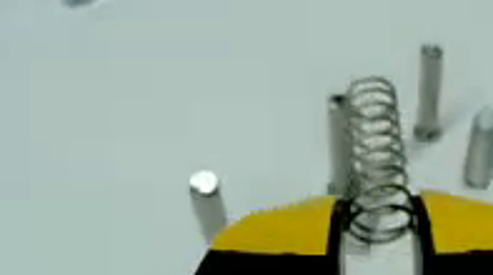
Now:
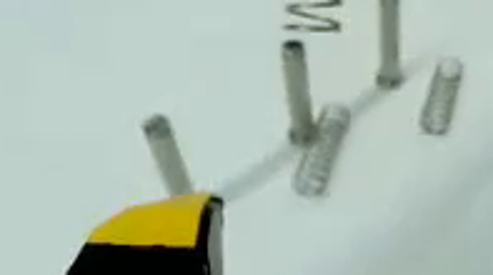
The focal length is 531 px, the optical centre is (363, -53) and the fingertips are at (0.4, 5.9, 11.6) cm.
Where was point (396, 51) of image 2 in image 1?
[435, 104]
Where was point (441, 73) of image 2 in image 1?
[479, 126]
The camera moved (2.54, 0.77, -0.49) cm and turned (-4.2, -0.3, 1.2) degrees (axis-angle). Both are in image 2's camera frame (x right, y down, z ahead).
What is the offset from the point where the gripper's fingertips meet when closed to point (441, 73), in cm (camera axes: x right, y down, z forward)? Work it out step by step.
Same point in image 1: (479, 126)
Lens distortion: too large to triangulate
Depth by eye ≈ 29.1 cm
Right of the camera ≈ 4.4 cm
Down from the camera ≈ 7.1 cm
Offset = (right, down, depth) − fingertips = (4.4, 7.1, 29.1) − (0.4, 5.9, 11.6) = (4.0, 1.2, 17.5) cm
Is that point where the fingertips would close? no
